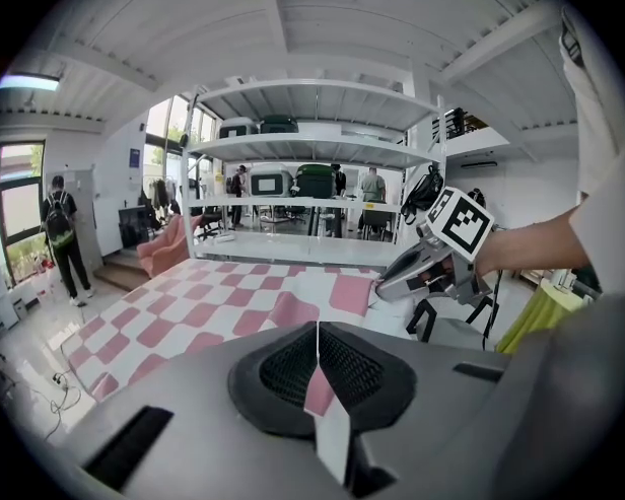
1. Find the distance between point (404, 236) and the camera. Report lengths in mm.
Its depth is about 1522 mm.
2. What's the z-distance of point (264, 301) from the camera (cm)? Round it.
Close to 39 cm.
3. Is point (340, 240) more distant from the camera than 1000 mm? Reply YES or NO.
YES
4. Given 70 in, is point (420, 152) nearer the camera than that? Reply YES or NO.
YES
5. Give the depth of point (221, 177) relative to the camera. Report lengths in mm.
That's 1066 mm.
